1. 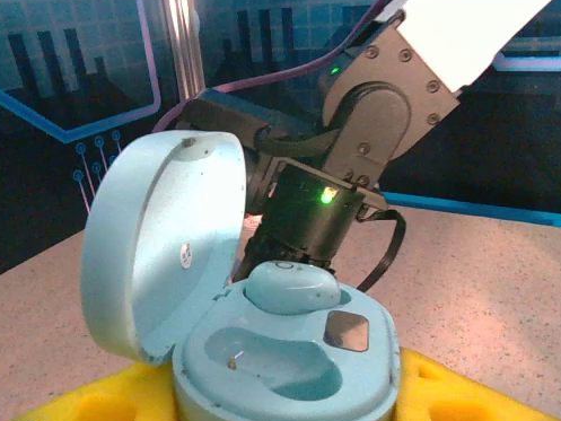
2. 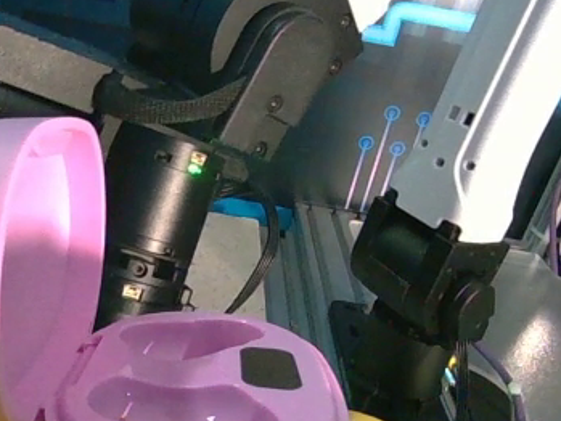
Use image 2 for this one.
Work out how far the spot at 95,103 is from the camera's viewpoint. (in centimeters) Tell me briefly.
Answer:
About 21.0 cm from the camera.
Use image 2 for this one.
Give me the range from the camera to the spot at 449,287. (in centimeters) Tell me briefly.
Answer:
39.9 cm, roughly.
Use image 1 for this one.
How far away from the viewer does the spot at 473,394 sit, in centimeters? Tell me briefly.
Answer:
Close to 7.4 cm.
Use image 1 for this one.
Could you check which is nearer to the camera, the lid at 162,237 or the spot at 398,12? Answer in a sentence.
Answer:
It looks like the lid at 162,237 is nearer.
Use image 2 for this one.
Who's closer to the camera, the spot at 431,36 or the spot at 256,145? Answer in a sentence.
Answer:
It looks like the spot at 256,145 is nearer.
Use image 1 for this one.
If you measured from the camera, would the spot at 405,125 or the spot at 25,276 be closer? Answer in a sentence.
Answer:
That's the spot at 405,125.
